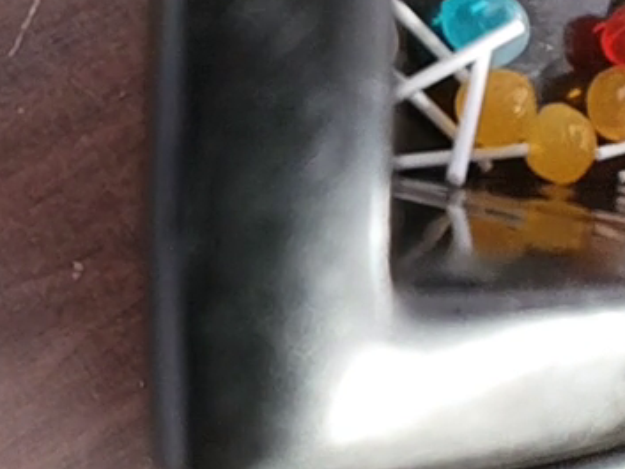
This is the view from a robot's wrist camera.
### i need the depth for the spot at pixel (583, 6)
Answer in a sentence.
It's about 15.4 centimetres away.

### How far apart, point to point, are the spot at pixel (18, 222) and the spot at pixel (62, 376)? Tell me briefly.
Looks like 4.2 centimetres.

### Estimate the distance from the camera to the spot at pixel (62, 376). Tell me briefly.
Around 14.3 centimetres.

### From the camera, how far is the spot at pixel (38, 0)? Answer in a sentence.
The spot at pixel (38, 0) sits about 13.0 centimetres away.

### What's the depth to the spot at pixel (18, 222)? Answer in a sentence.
Its depth is about 13.5 centimetres.

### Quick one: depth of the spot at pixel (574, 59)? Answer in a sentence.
The depth is 15.6 centimetres.

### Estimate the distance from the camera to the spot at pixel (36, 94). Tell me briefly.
Roughly 13.3 centimetres.

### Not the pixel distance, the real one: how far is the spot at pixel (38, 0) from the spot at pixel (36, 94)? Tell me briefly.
About 2.4 centimetres.

